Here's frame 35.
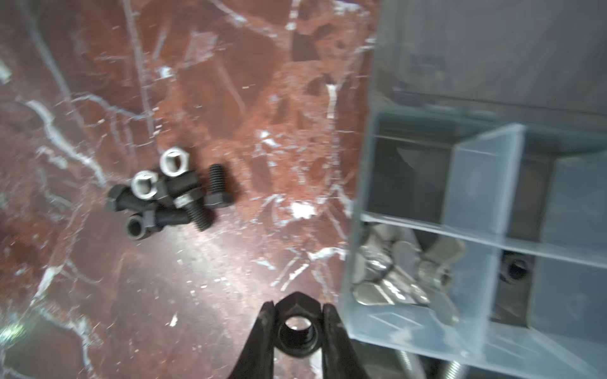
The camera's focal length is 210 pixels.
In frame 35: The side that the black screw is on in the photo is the left.
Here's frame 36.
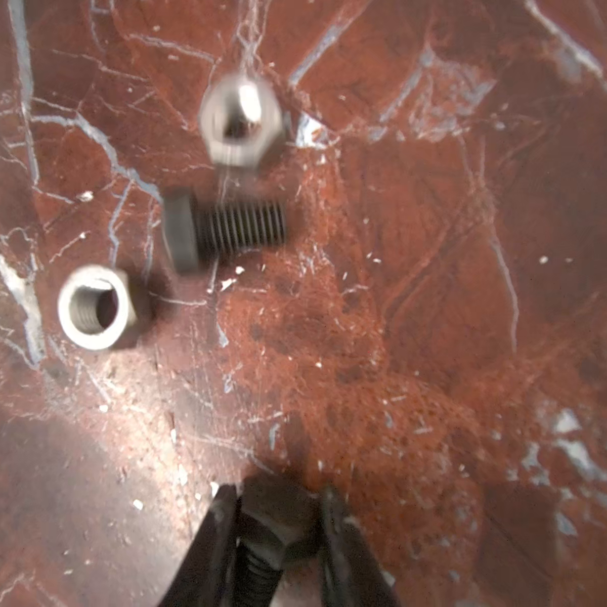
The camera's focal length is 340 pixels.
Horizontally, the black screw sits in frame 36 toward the left.
